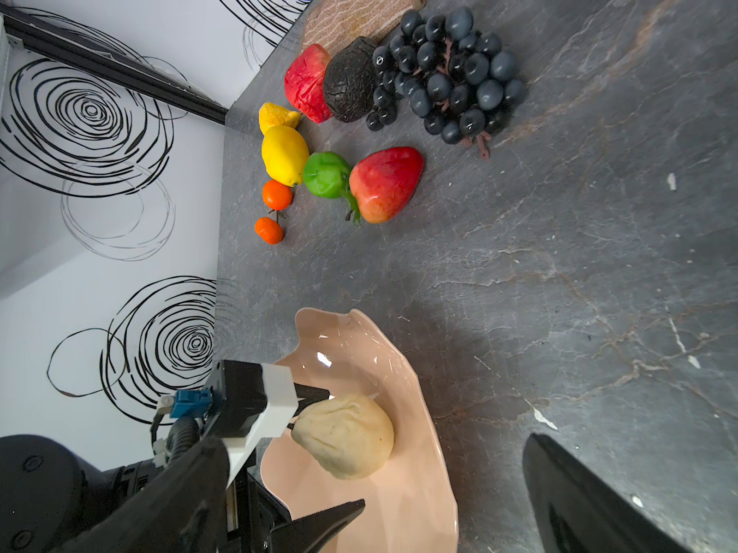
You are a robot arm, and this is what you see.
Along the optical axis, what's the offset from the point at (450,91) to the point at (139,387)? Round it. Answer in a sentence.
Subtracting the depth of the point at (450,91) from that of the point at (139,387) gives 0.44 m.
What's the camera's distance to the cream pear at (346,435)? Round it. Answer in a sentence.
Measured from the camera, the cream pear at (346,435) is 0.26 m away.
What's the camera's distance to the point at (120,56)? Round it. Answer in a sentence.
Relative to the camera, the point at (120,56) sits at a depth of 0.67 m.
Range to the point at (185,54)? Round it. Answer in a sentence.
Looking through the camera, the point at (185,54) is about 0.67 m away.
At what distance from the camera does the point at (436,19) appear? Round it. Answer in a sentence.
In this image, the depth of the point at (436,19) is roughly 0.23 m.
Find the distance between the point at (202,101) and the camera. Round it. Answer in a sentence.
Looking through the camera, the point at (202,101) is about 0.78 m away.
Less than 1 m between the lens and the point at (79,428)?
Yes.
